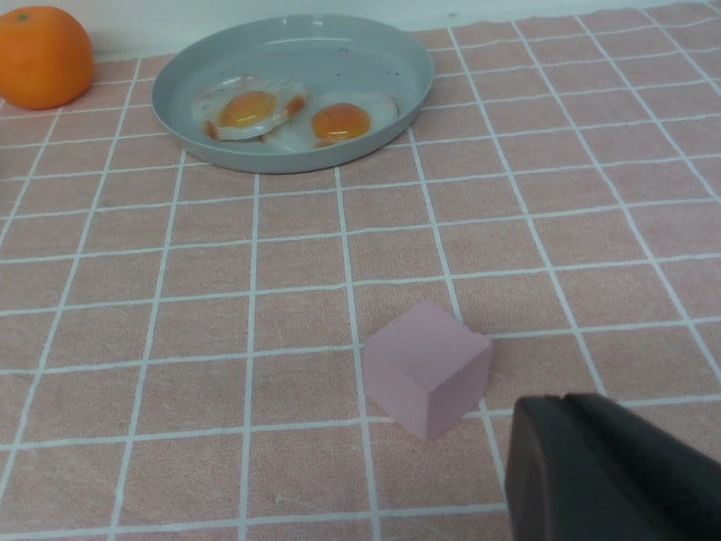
**Question:** Cutting the photo along a vertical line between the pink cube seen at [427, 355] and the egg seen at [243, 106], which half, right or left, would the pink cube seen at [427, 355] end up in?
**Answer:** right

**Question:** If this image were a map with north pointing up, which of the egg seen at [243, 106] or the pink cube seen at [427, 355] would lie further north?
**Answer:** the egg

**Question:** If the pink cube seen at [427, 355] tows the egg seen at [243, 106] behind it, which way is the pair heading in the image, right or left?
**Answer:** right

